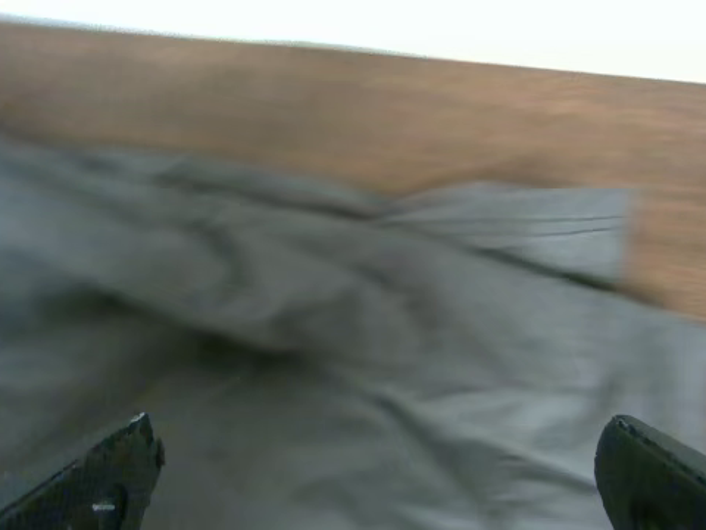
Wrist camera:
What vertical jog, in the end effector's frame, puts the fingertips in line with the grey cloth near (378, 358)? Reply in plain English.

It's 6.9 centimetres down in the gripper's frame.

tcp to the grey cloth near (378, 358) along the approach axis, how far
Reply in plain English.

Around 12.2 centimetres forward.

